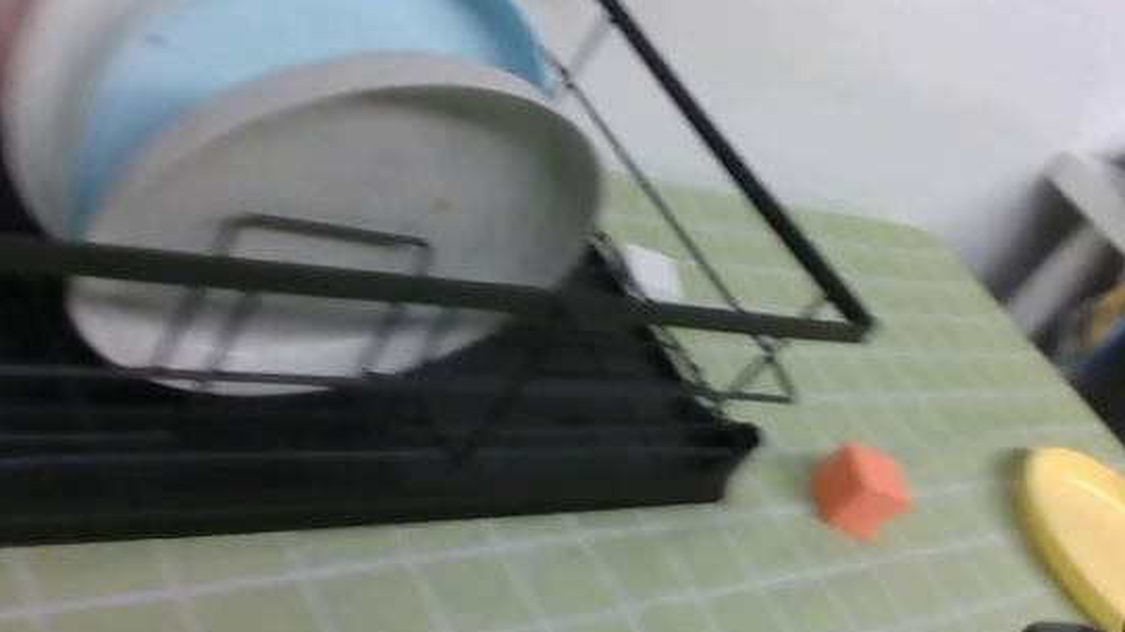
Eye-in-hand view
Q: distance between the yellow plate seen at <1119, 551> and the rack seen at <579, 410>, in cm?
about 47.4 cm
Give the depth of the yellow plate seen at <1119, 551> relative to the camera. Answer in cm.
about 91.0 cm
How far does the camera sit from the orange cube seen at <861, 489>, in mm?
about 704 mm
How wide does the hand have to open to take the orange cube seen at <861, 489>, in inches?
about 2.2 in
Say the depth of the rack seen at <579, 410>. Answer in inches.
about 25.5 in
